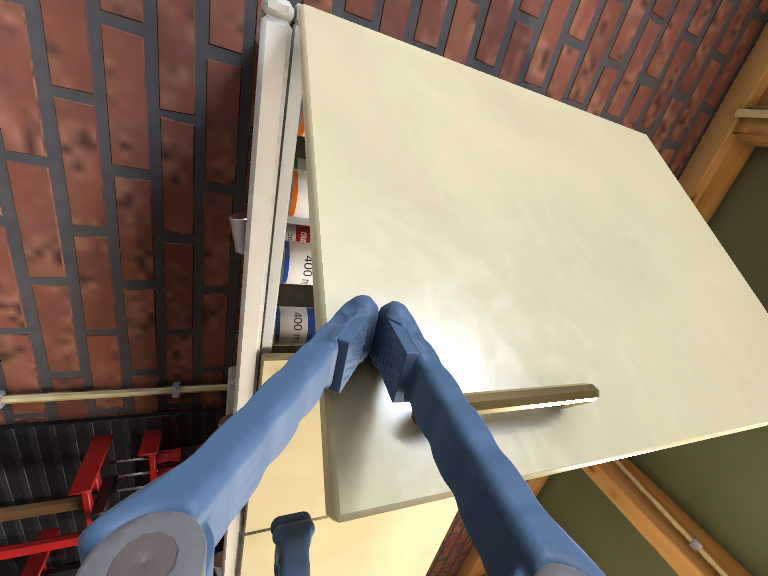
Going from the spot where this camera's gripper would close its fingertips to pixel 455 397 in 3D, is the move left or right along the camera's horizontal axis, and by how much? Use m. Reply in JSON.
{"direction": "right", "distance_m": 0.030}

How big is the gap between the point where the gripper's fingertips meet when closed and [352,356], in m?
0.037

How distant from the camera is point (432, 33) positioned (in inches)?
23.72

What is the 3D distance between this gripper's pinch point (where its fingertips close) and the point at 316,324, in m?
0.034

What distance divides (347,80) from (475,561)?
6.845ft

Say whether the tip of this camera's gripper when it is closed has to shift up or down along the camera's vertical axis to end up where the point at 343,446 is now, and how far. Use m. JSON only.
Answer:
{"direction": "down", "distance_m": 0.052}

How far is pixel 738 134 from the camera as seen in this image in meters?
0.883

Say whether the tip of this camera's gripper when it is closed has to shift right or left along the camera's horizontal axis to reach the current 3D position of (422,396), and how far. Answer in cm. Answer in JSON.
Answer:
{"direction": "right", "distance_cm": 1.9}

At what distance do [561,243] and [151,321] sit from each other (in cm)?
71.5

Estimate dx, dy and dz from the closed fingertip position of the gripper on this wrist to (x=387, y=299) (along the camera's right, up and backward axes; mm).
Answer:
(7, 12, -26)

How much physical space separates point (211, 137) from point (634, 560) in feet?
5.780

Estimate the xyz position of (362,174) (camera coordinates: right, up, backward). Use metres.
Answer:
(-0.015, 0.080, -0.242)

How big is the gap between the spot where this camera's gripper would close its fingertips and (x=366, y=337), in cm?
1.6

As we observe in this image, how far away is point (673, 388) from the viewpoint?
0.266 m

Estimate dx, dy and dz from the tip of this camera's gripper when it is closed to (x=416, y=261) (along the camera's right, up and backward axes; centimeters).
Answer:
(2.6, 3.6, -4.8)

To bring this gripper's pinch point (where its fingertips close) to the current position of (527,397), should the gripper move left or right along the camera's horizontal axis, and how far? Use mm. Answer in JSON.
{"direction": "right", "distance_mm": 74}

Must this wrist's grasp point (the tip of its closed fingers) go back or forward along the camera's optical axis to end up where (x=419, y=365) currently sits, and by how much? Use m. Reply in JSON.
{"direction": "back", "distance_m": 0.041}

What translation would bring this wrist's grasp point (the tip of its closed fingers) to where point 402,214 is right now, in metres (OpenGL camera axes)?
(0.018, 0.070, -0.064)

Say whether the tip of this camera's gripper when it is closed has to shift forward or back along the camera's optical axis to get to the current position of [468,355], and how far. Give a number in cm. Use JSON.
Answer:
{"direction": "forward", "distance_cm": 3.0}

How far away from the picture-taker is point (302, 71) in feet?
0.930
